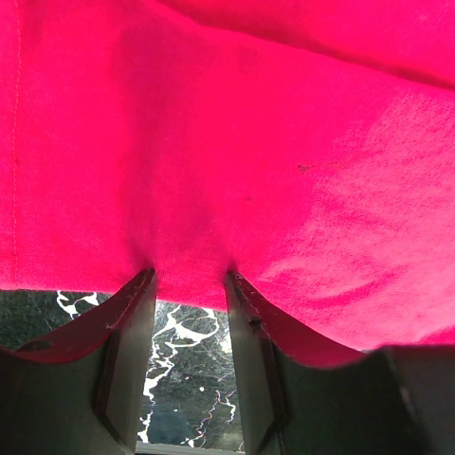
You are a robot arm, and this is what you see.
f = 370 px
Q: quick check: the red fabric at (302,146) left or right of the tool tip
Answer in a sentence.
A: Measured against the claw, the red fabric lies right.
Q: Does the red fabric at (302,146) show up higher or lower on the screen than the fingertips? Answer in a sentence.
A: In the 2D image, the red fabric at (302,146) appears higher than the fingertips.
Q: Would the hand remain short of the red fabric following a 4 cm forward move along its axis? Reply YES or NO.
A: NO
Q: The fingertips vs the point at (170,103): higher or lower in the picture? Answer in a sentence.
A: The fingertips are lower in the picture.
